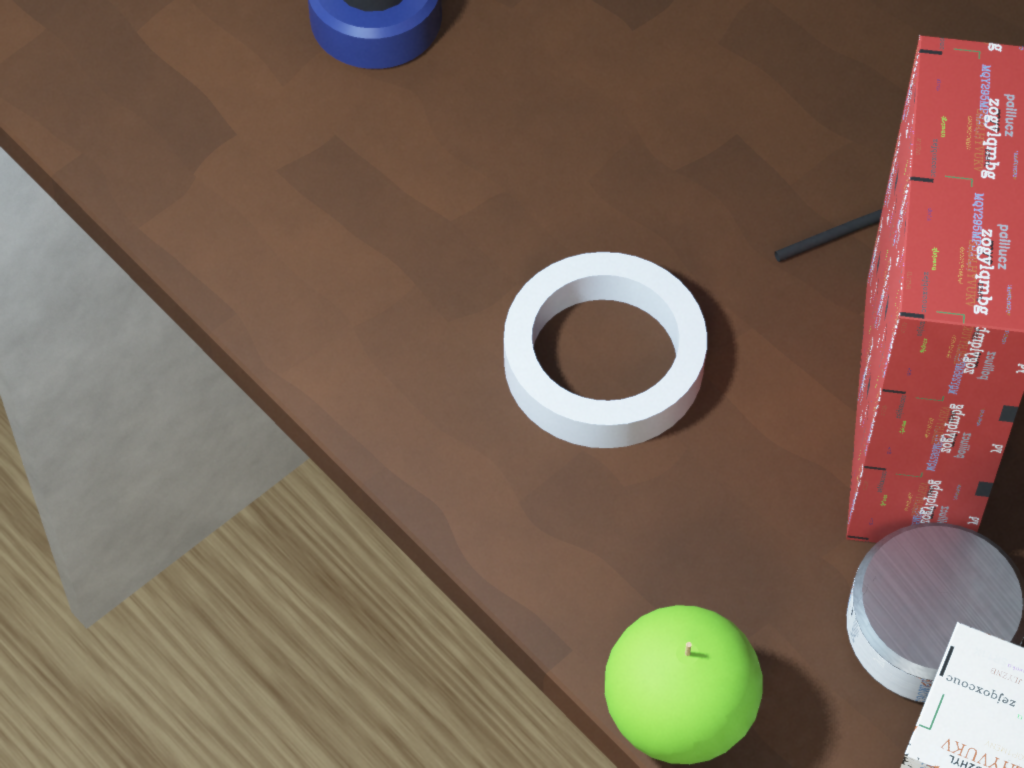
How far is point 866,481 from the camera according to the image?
127.4 centimetres

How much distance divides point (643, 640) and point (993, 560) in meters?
0.183

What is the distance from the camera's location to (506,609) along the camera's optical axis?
1.308 metres

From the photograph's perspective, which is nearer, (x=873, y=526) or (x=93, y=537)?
(x=873, y=526)

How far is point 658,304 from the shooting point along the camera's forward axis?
138.1cm

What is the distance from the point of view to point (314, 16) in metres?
1.464

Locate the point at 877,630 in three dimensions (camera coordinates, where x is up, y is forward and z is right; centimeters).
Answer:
(-11.8, 126.4, 17.4)

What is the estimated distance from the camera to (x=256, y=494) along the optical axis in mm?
2190

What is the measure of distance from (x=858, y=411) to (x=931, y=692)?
11.32 inches

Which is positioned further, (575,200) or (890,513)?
(575,200)

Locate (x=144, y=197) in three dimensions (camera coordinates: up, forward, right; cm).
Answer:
(10.1, 143.4, -19.9)

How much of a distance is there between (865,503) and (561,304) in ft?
0.665

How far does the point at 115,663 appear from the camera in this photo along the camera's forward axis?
6.953 feet

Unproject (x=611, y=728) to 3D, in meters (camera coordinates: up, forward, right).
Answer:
(-0.166, 1.276, 0.048)

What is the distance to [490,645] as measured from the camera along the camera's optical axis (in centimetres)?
212.7

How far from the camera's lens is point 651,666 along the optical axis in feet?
4.006

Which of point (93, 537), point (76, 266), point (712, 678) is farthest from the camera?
point (93, 537)

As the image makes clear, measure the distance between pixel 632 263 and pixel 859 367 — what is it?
13.0cm

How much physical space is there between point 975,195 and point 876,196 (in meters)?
0.256

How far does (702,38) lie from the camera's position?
1.489m

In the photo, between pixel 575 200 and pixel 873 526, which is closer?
pixel 873 526

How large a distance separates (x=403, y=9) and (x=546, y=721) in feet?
2.622

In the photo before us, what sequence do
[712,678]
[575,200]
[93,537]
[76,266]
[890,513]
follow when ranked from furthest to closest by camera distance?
[93,537]
[76,266]
[575,200]
[890,513]
[712,678]
